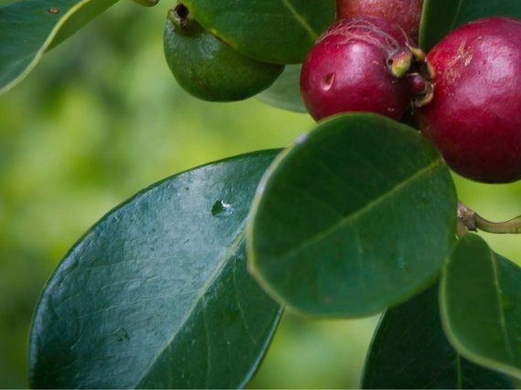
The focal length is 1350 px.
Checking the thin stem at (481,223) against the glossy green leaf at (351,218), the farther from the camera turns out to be the thin stem.
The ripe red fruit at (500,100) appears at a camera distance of 10 inches.
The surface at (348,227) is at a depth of 9 inches.
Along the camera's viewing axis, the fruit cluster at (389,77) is 10 inches out.
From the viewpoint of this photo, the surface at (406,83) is 10 inches away.
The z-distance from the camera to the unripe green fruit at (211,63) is 10 inches.
